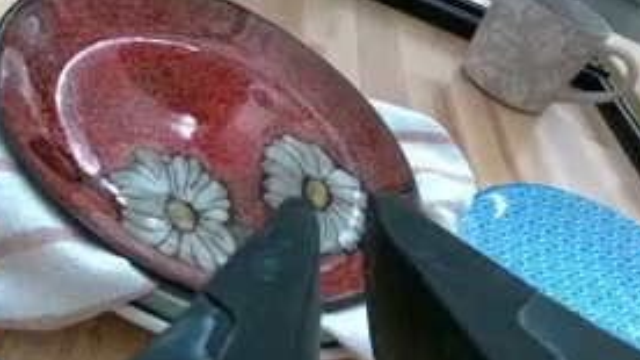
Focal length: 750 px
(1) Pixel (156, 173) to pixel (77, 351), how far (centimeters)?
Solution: Approx. 8.1 cm.
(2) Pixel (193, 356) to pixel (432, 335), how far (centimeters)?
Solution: Approx. 2.6 cm.
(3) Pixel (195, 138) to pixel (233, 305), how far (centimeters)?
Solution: Approx. 29.2 cm.
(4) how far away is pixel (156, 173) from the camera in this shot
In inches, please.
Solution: Approx. 12.8 in.
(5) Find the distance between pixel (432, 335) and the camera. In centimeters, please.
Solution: Approx. 7.8 cm.
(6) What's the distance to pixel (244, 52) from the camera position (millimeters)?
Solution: Approx. 415 mm.
